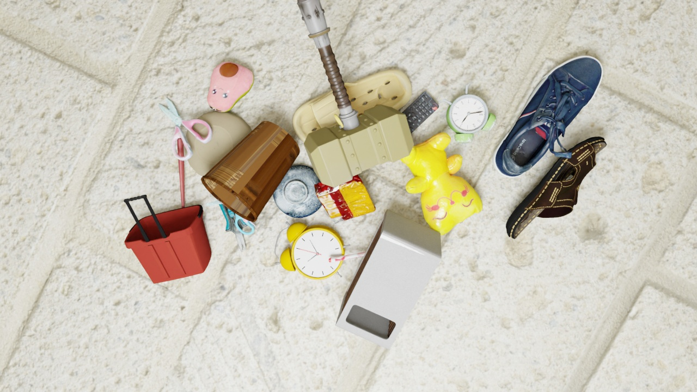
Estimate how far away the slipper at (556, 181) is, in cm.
99.8
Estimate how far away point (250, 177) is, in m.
0.927
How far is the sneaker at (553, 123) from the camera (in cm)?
98.2
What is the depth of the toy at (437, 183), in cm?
101.7
